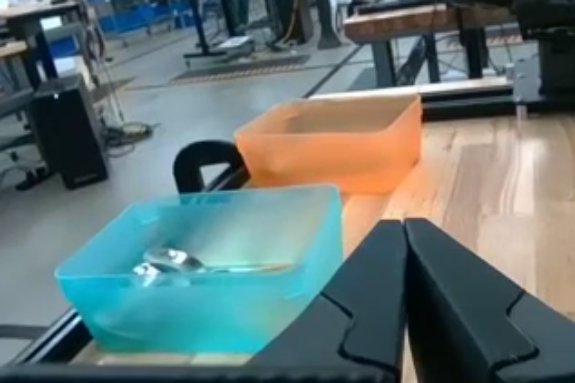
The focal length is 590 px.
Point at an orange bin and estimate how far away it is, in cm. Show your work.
Position in the image: (343, 142)
Edges: (240, 151), (420, 143)
Span in the image = √((420 - 240)² + (151 - 143)²) = 180 px
Real span ≈ 19.0 cm
Distance from the camera = focal length · real span / span in the image = 590 · 19.0 / 180 = 62.3 cm
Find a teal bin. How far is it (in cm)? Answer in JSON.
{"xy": [263, 233], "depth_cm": 48.5}
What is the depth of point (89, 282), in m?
0.387
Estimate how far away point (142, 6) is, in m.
5.747
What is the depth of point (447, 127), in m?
0.732
